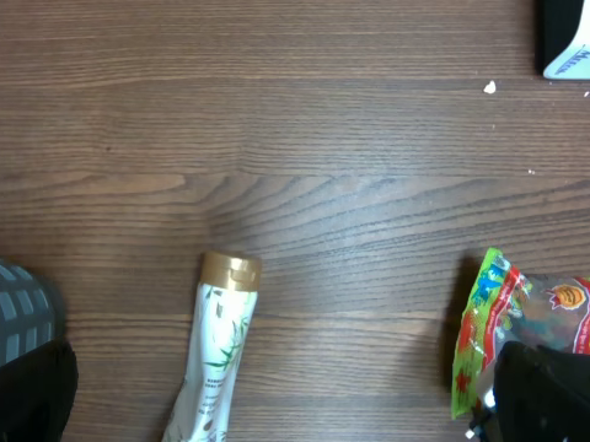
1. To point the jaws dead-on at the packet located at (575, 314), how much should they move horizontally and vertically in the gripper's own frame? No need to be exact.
23 cm right, then 13 cm down
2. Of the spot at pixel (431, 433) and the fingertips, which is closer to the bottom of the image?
the spot at pixel (431, 433)
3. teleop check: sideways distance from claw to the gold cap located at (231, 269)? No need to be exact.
4 cm left
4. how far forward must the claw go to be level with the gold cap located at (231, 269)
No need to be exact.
19 cm
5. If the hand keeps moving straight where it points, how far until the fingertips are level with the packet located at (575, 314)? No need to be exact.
17 cm
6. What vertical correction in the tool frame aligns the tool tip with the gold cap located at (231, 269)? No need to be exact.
9 cm down
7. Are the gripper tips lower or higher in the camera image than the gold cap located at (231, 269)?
lower
